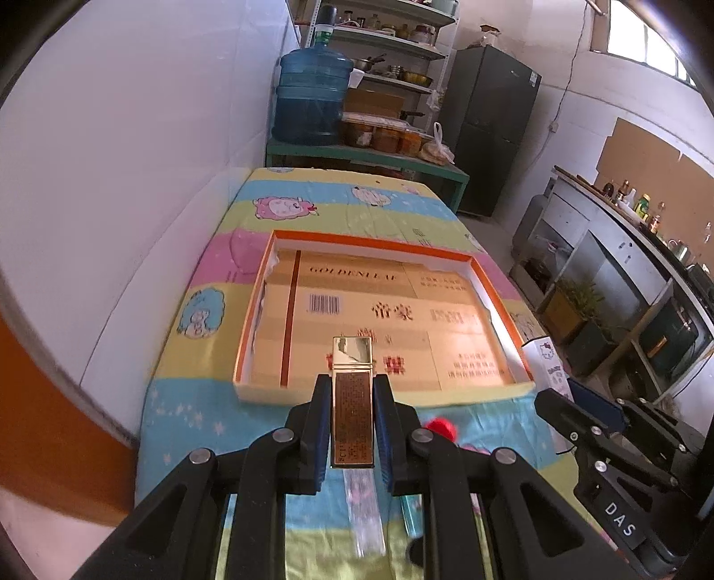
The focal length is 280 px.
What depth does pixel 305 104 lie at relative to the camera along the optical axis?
76.2cm

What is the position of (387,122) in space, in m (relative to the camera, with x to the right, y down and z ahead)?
(0.129, -0.726, 0.869)

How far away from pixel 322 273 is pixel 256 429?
8.08 inches

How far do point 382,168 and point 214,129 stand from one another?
141.3 centimetres

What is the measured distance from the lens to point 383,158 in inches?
35.53

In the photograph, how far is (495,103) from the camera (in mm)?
1359

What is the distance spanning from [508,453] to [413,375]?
199mm

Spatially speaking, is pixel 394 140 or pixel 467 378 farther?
pixel 394 140

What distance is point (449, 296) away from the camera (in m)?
0.35

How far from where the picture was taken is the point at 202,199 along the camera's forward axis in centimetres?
32.1

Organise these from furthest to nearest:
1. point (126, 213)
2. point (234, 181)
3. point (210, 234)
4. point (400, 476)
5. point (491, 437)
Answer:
point (234, 181) → point (210, 234) → point (491, 437) → point (126, 213) → point (400, 476)

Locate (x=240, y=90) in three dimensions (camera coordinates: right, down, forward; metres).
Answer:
(-0.220, -0.431, 0.370)

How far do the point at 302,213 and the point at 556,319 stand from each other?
4.379 ft

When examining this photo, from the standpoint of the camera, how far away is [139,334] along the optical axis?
0.19 m

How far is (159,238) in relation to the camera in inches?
8.53

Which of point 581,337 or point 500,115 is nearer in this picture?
point 581,337

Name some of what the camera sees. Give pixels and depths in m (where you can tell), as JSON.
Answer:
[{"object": "slim gold lighter-like block", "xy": [353, 402], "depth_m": 0.109}, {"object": "shallow orange-rimmed box", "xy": [371, 241], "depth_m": 0.367}, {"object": "blue water jug", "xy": [313, 98]}, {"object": "clear flat strip", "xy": [364, 513]}]

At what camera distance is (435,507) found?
4.7cm
